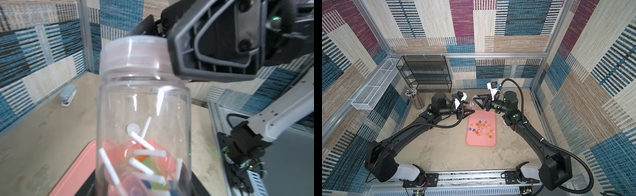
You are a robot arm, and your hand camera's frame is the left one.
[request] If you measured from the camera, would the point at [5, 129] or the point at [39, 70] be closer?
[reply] The point at [5, 129].
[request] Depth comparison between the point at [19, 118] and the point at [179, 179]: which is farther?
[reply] The point at [19, 118].
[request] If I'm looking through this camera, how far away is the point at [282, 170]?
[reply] 48.7 cm.
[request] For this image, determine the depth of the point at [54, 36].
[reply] 47.1 cm.
